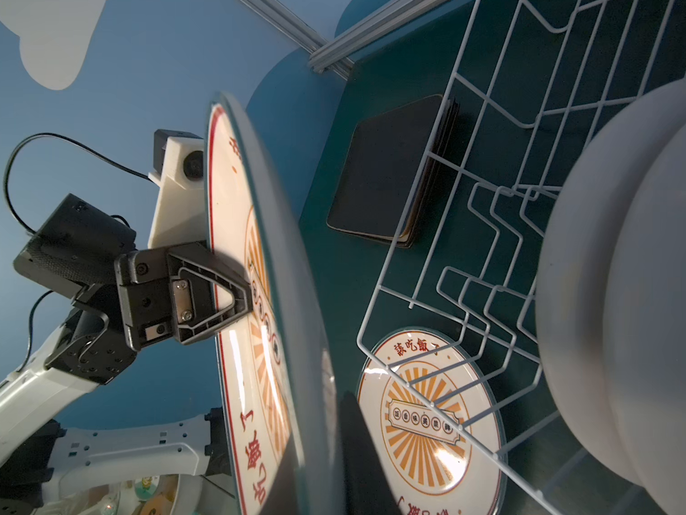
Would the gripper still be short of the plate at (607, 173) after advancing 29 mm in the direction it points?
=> yes
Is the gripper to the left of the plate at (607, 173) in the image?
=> yes
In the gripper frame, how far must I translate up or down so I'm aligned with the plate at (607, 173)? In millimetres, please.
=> up 50 mm
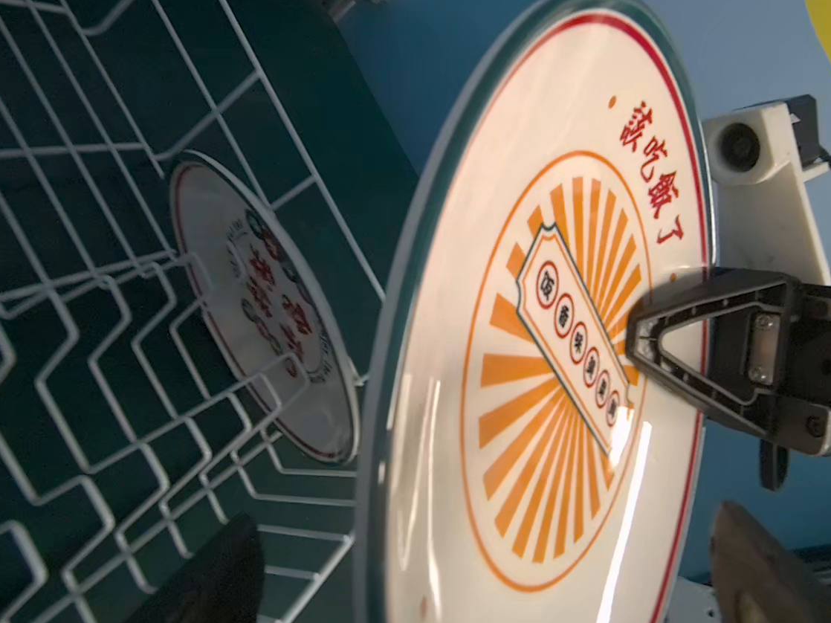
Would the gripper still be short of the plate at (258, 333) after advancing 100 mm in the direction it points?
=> yes
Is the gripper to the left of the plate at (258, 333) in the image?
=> no
